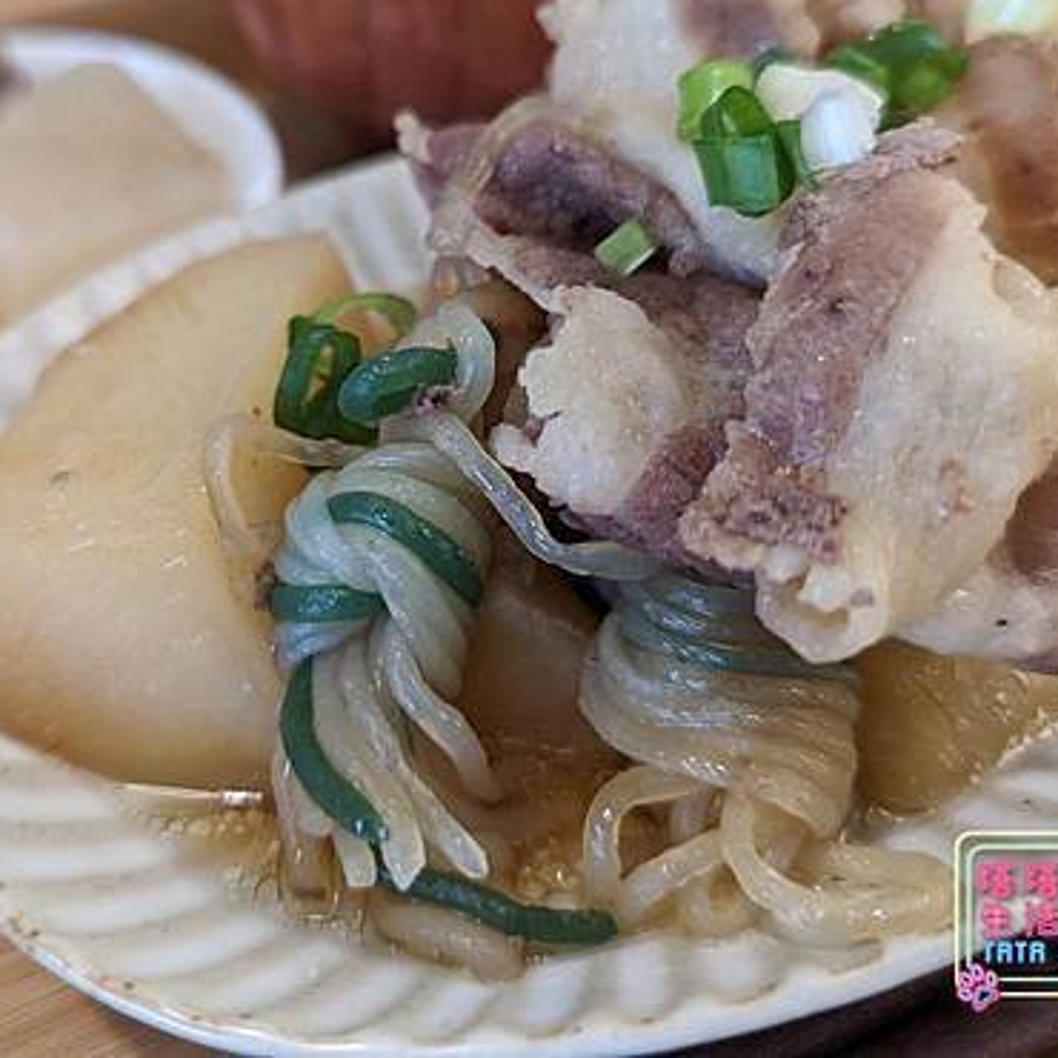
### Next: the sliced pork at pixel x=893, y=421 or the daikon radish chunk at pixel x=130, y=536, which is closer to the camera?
The sliced pork

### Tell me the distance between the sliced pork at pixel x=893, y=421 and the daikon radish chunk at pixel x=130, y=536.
Around 87 mm

